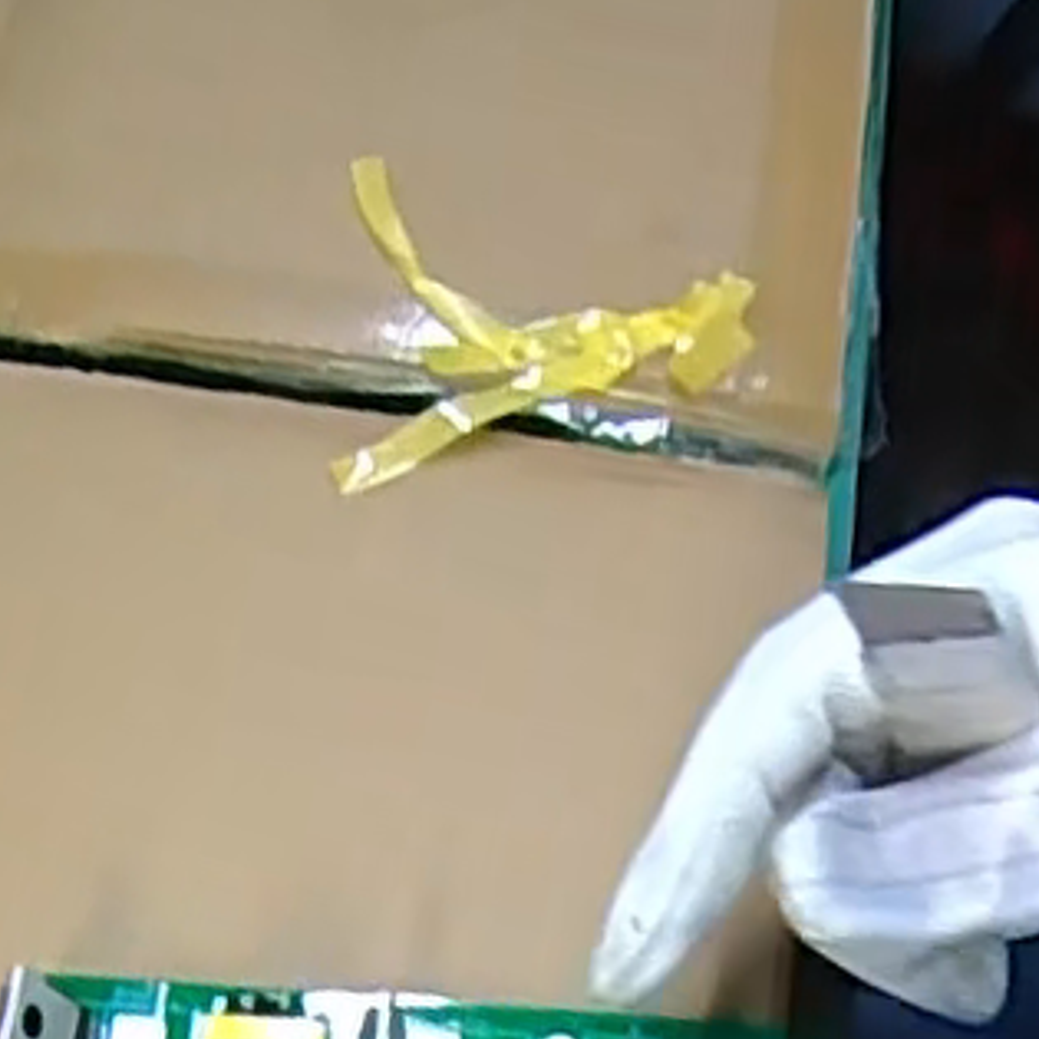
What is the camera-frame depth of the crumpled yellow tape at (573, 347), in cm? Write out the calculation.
Edge pixels: (338, 487), (753, 286)
Physical size across the view ≈ 9.7 cm
Size in pixels = sqrt((753 - 338)^2 + (487 - 286)^2) = 461 px
Focal length ≈ 1980 px
Distance from the camera = focal length * physical size / size in pixels = 1980 * 9.7 / 461 = 41.7 cm
